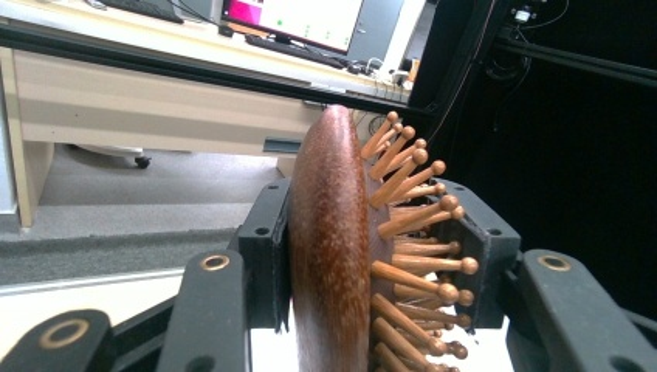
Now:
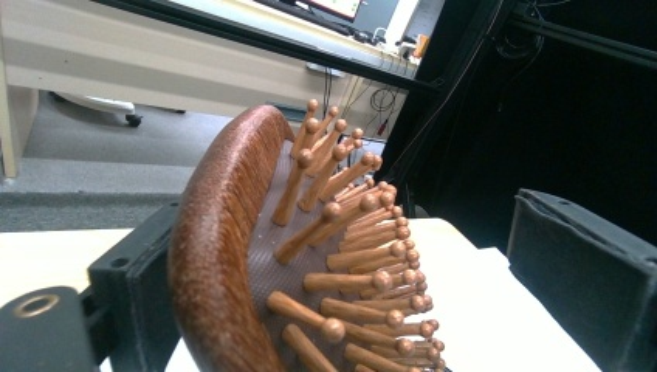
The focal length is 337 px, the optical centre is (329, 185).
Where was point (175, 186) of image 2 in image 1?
[183, 224]
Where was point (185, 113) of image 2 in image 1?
[191, 153]
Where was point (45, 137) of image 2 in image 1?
[59, 184]
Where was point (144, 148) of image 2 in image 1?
[153, 188]
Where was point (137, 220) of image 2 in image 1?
[145, 260]
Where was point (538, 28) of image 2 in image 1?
[523, 50]
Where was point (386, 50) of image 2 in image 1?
[380, 79]
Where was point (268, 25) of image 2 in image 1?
[264, 66]
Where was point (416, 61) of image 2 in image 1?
[409, 86]
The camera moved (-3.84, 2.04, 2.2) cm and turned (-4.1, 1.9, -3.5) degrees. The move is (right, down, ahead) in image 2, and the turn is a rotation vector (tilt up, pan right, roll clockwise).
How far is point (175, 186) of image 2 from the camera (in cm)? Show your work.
In image 1: (183, 224)
Lens distortion: small
With the camera's turn undone = (183, 224) rotated by (4.1, -1.9, 3.5) degrees = (169, 191)
Shift in x = 169 - 175 = -6 px, too small to triangulate
Estimated depth ≈ 135.4 cm
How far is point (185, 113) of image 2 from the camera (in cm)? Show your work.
In image 1: (191, 153)
Lens distortion: small
With the camera's turn undone = (191, 153) rotated by (4.1, -1.9, 3.5) degrees = (179, 119)
Shift in x = 179 - 185 = -6 px, too small to triangulate
Estimated depth ≈ 189.8 cm
